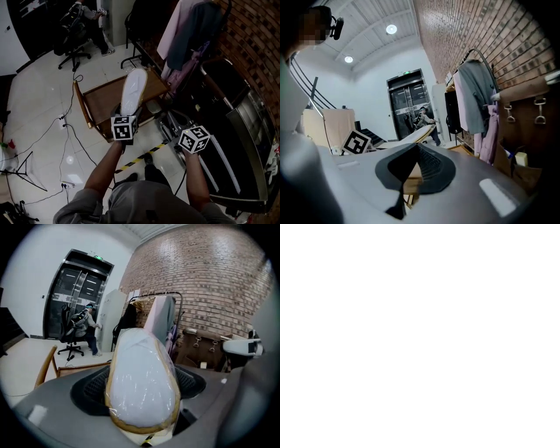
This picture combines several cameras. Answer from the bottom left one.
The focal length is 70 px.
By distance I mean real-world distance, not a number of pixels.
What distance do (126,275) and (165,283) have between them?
6.813 feet

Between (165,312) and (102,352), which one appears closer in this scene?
(165,312)

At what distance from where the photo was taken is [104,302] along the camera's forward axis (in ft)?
6.721

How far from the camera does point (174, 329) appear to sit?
2.227ft

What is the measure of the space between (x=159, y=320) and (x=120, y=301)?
1.656 metres

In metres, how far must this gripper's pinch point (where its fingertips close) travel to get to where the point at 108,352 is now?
2.068

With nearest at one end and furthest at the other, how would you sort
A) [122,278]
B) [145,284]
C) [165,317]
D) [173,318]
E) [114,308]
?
[165,317], [173,318], [145,284], [114,308], [122,278]

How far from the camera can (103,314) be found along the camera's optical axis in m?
1.899

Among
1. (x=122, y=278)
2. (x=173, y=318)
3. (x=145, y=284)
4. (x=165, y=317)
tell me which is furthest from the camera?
(x=122, y=278)

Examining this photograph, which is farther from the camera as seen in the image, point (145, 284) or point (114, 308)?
point (114, 308)

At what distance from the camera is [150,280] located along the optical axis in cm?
125.6

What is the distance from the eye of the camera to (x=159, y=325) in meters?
0.556

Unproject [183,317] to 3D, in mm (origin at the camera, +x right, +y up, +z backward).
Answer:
(604, 247, -827)

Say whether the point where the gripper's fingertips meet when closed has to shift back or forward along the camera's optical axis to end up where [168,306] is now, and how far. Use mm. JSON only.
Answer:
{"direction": "forward", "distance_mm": 467}

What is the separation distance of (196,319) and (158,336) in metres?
0.631

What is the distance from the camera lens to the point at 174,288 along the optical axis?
901mm

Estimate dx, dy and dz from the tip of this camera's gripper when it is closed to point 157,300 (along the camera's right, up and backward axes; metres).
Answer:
(0.163, 0.398, -0.506)

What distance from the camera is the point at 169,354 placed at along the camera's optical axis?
65.0cm

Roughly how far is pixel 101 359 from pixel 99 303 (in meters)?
2.022

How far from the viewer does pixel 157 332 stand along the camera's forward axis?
559 millimetres

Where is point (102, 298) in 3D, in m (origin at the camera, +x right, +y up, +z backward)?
(-1.423, 1.386, -2.150)

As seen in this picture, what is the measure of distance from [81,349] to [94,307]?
1.645 meters

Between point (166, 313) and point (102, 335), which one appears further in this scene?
point (102, 335)

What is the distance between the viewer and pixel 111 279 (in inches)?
82.13

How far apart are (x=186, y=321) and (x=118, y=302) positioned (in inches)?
68.45

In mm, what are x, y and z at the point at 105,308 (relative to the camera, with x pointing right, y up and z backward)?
(-1108, 829, -1872)

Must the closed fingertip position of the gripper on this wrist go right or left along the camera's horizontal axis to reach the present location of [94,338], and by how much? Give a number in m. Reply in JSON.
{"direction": "left", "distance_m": 1.199}
